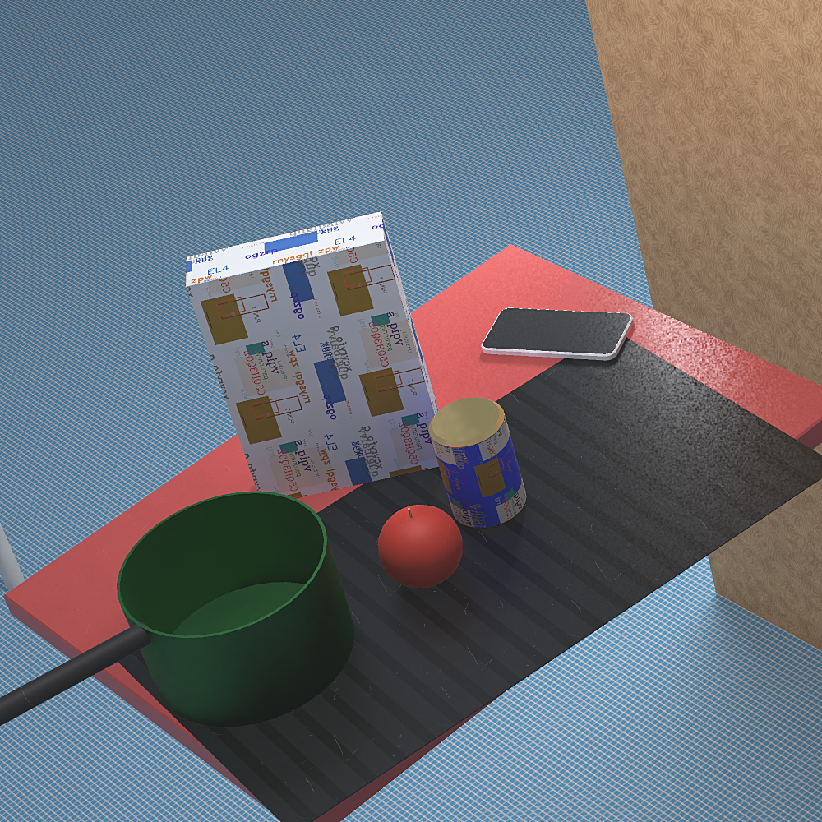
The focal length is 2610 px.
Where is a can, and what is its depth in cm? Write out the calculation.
Pixel: (477, 463)
Opposite edges: (459, 399), (496, 525)
Apparent size = sqrt((496 - 459)^2 + (525 - 399)^2) = 131 px
Real size ≈ 12.7 cm
Distance from the camera = focal length * real size / apparent size = 2610 * 12.7 / 131 = 253.0 cm
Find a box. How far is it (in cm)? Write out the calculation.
Pixel: (316, 357)
Opposite edges: (221, 388), (415, 332)
Apparent size = sqrt((415 - 221)^2 + (388 - 332)^2) = 202 px
Real size ≈ 19.8 cm
Distance from the camera = focal length * real size / apparent size = 2610 * 19.8 / 202 = 255.8 cm
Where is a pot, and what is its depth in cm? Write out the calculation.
Pixel: (217, 591)
Opposite edges: (177, 511), (177, 713)
Apparent size = 713 - 511 = 202 px
Real size ≈ 19.5 cm
Distance from the camera = focal length * real size / apparent size = 2610 * 19.5 / 202 = 252.0 cm
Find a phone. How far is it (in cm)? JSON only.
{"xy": [557, 334], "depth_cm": 273.8}
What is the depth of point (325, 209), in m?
4.354
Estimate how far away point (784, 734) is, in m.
3.160
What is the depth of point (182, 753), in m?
3.385
